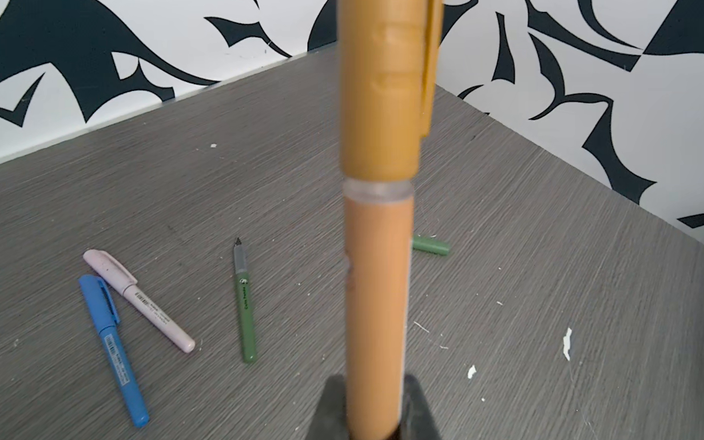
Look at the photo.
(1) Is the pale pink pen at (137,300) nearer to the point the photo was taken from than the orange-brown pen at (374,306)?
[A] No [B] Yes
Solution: [A]
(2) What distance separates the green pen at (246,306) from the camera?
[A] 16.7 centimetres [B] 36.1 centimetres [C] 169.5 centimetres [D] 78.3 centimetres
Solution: [B]
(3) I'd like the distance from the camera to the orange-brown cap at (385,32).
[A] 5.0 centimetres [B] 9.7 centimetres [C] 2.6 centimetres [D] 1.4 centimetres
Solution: [A]
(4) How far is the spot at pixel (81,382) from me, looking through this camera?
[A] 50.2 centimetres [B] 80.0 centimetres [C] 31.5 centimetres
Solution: [C]
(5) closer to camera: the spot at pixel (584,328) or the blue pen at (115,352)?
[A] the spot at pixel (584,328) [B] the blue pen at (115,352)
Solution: [B]
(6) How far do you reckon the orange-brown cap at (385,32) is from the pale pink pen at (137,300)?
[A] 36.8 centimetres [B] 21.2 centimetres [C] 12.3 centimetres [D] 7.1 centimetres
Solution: [A]
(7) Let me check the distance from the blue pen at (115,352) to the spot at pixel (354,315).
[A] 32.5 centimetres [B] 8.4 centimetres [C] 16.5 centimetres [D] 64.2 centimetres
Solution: [A]
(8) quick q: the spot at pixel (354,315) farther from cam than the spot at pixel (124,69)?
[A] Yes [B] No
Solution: [B]
